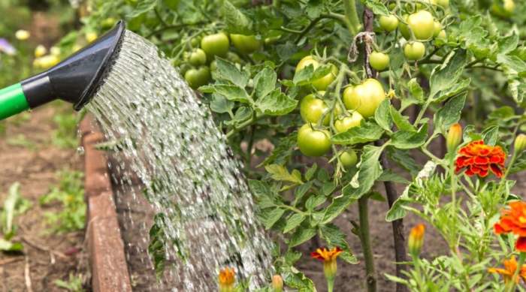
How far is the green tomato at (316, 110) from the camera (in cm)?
158.8
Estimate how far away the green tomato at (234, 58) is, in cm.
198.6
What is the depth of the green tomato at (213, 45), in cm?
184.3
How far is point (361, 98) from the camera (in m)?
1.564
